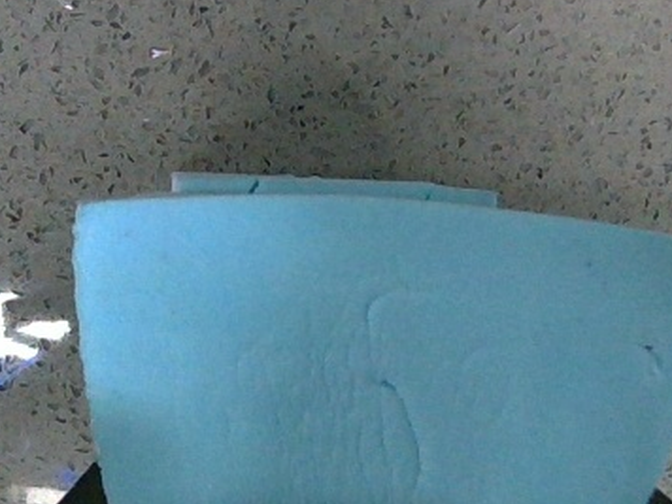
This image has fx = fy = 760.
- What's the distance between pixel (x=404, y=231) and pixel (x=57, y=93)?
1) 21 cm
2) 13 cm
- 2) 13 cm
- How much distance lies between pixel (x=199, y=227) and pixel (x=250, y=457), point to point? No need to be exact.
- 2 cm
- Pixel (x=404, y=231) vs pixel (x=57, y=93): is the first one nearer the camera?
1) Yes
2) No
- 1) Yes
